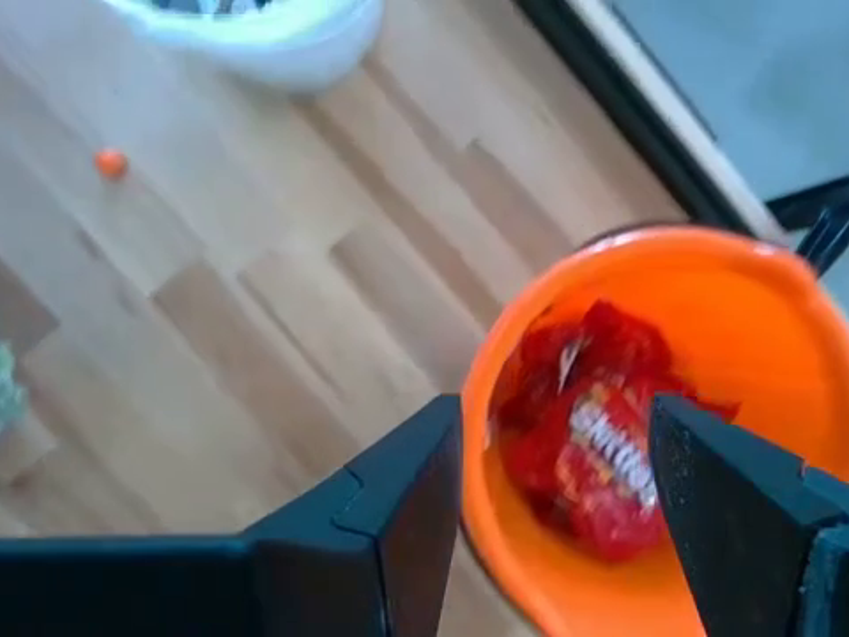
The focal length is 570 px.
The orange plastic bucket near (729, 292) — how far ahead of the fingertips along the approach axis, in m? 0.146
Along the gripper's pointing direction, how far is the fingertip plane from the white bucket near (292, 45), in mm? 171
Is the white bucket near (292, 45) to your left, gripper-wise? yes
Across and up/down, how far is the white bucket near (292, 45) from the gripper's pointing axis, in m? 0.104 to the left, then 0.079 up
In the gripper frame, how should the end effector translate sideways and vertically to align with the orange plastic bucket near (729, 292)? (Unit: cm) 8.6 to the right, then 2.3 down
